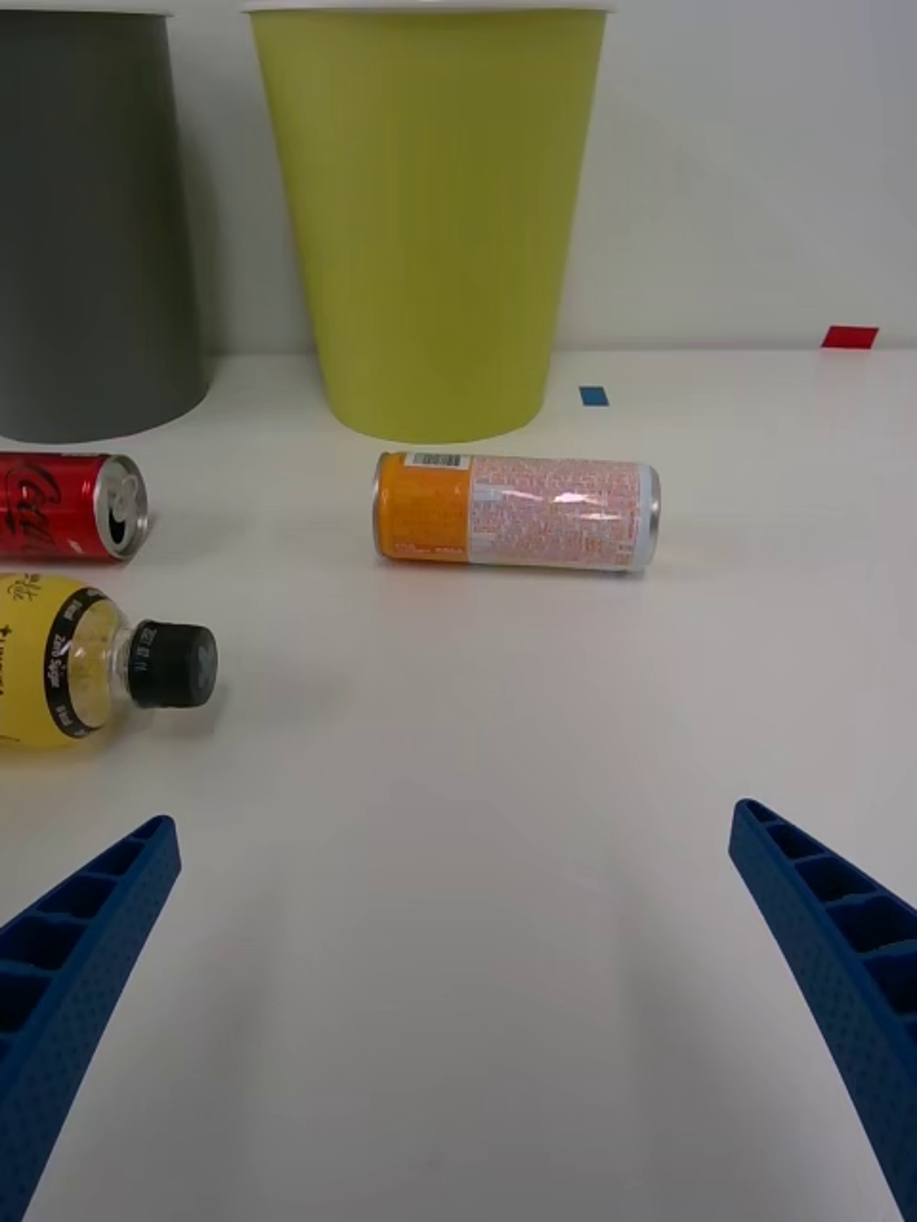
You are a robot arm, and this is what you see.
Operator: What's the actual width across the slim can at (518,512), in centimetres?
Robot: Maybe 5.2 cm.
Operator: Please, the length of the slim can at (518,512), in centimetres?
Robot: Around 13.1 cm long.
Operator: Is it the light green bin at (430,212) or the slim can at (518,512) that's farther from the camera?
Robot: That's the light green bin.
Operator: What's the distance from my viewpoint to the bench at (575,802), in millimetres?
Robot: Depth: 264 mm.
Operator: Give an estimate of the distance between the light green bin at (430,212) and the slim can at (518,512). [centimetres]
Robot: ~18.1 cm
